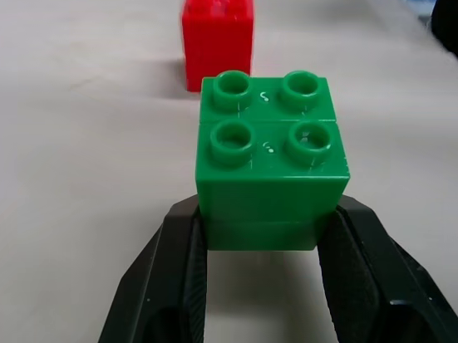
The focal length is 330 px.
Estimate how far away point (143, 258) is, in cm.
7.3
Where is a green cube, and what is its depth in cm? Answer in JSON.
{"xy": [272, 172], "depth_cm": 7.2}
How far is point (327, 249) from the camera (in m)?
0.09
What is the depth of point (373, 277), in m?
0.06
